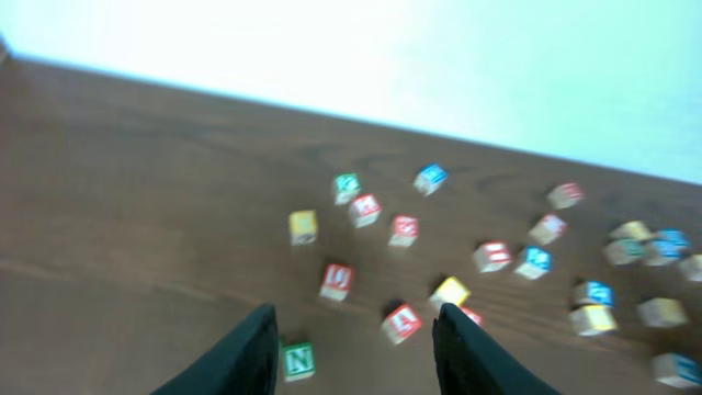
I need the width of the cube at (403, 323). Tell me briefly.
About 43 mm.
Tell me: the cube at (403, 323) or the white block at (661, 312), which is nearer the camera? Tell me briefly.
The cube is nearer.
